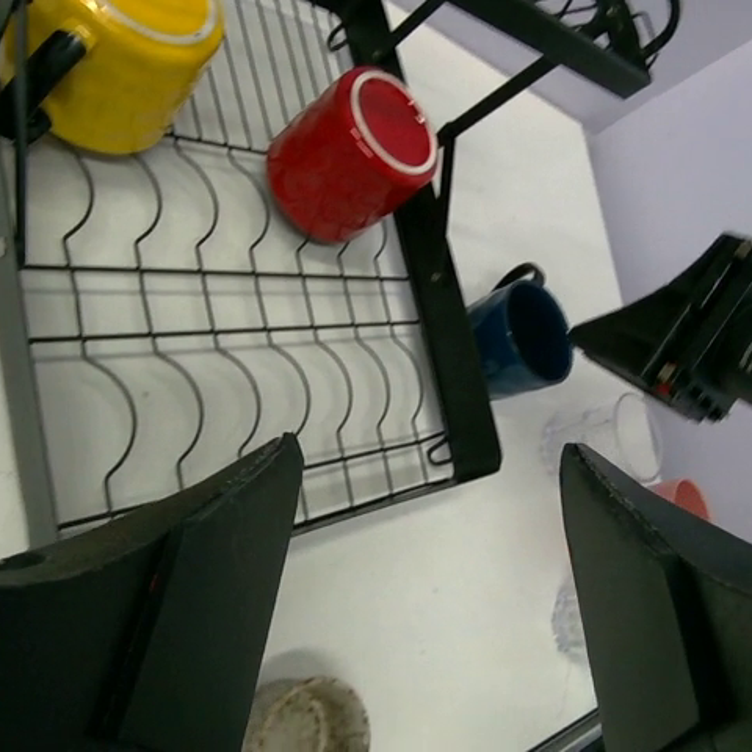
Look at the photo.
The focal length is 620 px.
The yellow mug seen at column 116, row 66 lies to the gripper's left.
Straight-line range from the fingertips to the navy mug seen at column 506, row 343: 0.323 m.
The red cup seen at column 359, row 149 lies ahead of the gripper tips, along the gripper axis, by 0.255 m.
